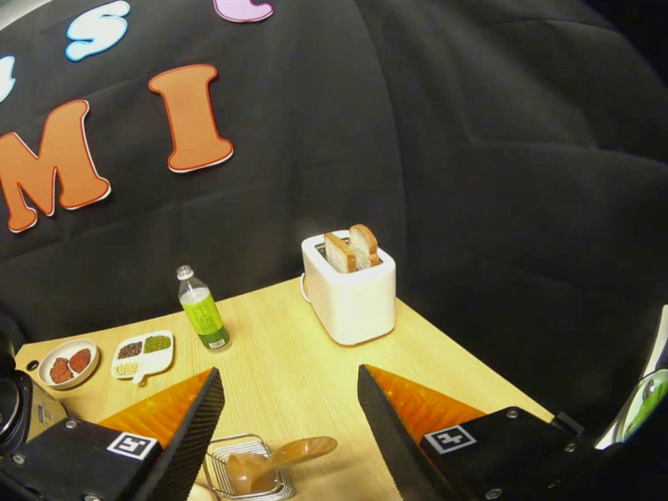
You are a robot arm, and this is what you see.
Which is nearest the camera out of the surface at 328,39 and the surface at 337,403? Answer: The surface at 337,403.
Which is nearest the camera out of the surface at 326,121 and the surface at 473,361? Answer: The surface at 473,361.
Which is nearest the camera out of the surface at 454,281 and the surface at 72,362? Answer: The surface at 72,362.
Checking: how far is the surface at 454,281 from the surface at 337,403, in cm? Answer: 56.1 centimeters.
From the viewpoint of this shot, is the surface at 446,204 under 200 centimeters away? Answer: Yes.
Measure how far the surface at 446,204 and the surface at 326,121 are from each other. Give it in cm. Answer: 40.9 centimeters.
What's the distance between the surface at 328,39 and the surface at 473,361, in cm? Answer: 93.1 centimeters.
